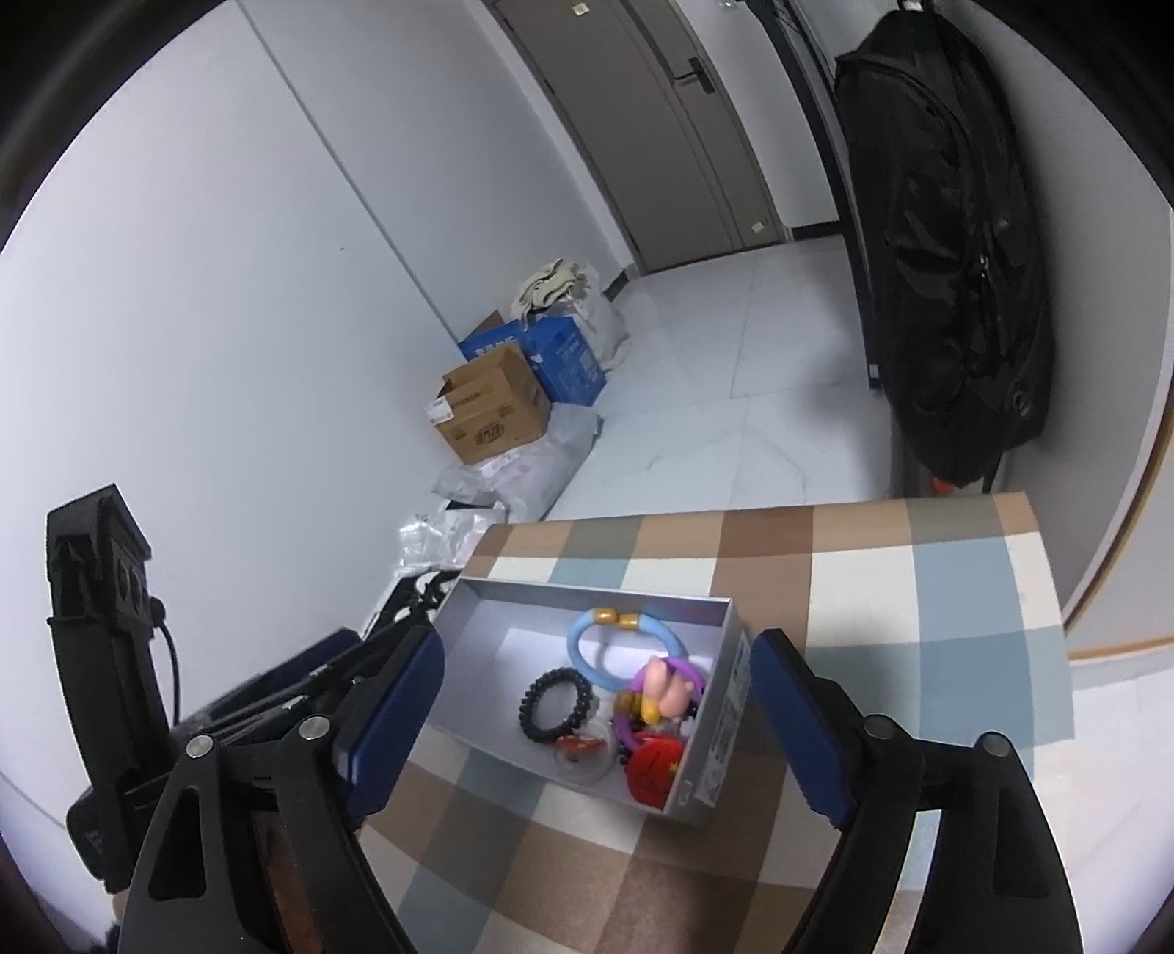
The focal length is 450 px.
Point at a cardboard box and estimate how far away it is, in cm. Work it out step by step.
Position in the image: (492, 415)
Endpoints: (440, 433), (538, 381)
Apparent size = sqrt((538 - 440)^2 + (433 - 381)^2) = 111 px
Physical size ≈ 29.7 cm
Depth = focal length * physical size / apparent size = 450 * 29.7 / 111 = 120.4 cm
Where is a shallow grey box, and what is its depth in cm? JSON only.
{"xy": [723, 705], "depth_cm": 17.9}
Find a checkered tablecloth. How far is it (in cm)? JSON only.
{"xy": [918, 588], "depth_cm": 20.1}
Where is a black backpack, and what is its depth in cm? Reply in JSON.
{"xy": [947, 257], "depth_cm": 22.1}
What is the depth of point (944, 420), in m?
0.328
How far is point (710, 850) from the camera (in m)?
0.161
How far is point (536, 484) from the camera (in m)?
1.089
